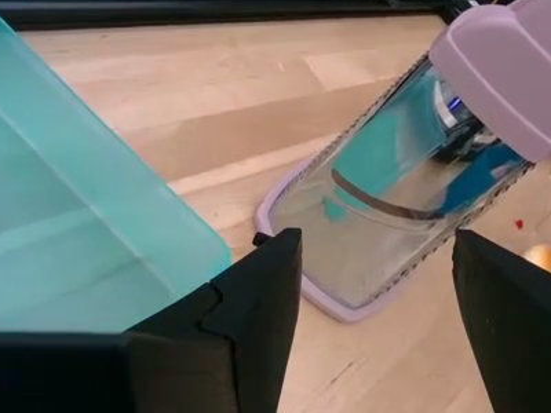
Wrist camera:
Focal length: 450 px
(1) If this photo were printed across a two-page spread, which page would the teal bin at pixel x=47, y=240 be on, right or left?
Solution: Left
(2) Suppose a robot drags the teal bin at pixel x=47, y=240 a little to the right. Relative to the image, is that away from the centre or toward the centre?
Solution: Toward the centre
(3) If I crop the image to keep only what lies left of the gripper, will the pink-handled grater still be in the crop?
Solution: No
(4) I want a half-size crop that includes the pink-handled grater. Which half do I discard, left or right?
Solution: Left
